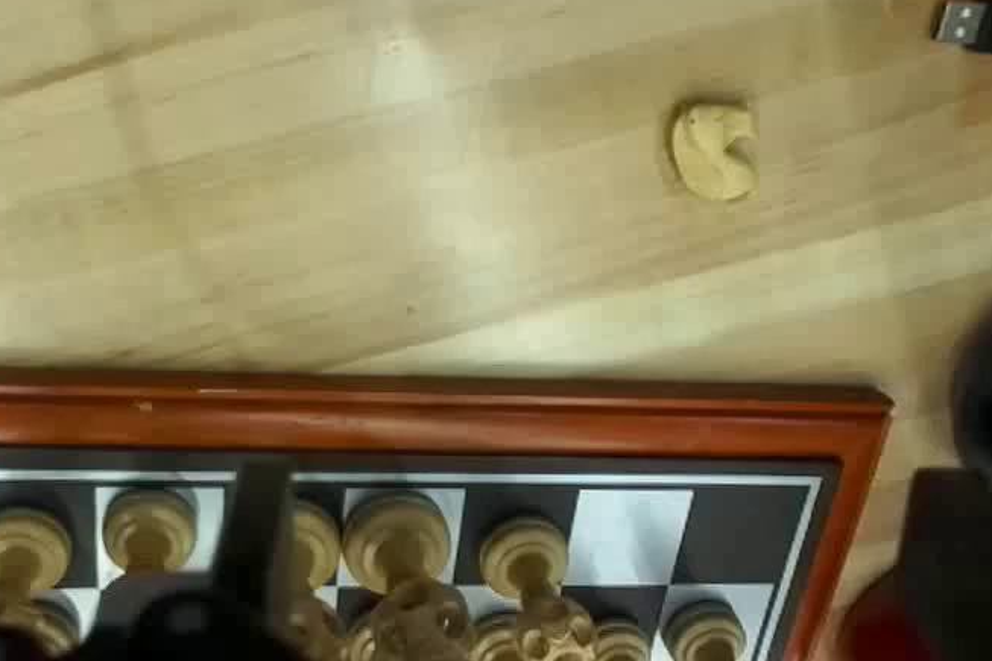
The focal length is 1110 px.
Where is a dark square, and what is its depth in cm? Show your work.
Pixel: (742, 525)
Edges: (684, 534), (799, 534)
Apparent span = 799 - 684 = 115 px
Physical span ≈ 4.3 cm
Depth = focal length * physical span / apparent span = 1110 * 4.3 / 115 = 41.5 cm
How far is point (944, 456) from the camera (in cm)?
41.9
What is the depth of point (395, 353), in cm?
36.8
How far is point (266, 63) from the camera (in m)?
0.320
